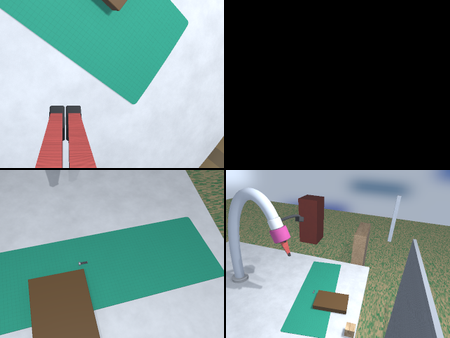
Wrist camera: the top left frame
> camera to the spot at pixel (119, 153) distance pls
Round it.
53 cm
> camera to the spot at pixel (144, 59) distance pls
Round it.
48 cm
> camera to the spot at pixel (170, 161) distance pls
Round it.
62 cm
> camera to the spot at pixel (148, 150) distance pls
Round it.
57 cm
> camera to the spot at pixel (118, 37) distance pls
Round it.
45 cm
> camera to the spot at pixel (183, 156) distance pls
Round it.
64 cm
